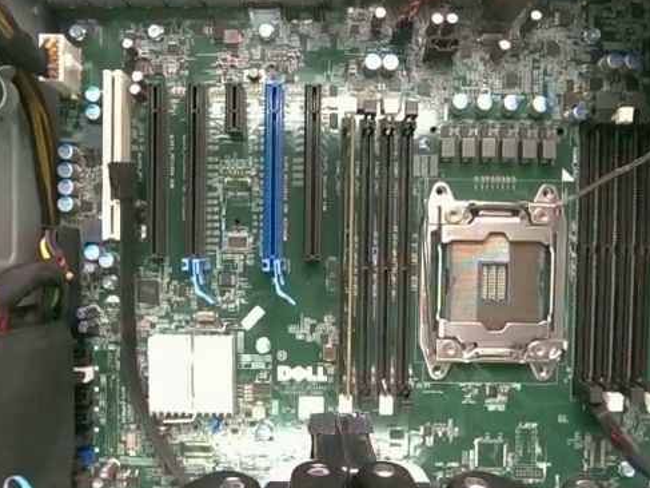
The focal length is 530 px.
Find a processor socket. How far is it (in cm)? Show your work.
Location: (494, 256)
Opposite edges: (492, 362), (494, 201)
Apparent size = sqrt((494 - 492)^2 + (362 - 201)^2) = 161 px
Real size ≈ 8.3 cm
Depth = focal length * real size / apparent size = 530 * 8.3 / 161 = 27.3 cm
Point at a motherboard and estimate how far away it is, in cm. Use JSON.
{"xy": [363, 244], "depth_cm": 27.5}
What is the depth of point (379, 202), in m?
0.274
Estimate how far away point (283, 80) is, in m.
0.275
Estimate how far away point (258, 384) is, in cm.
27.8
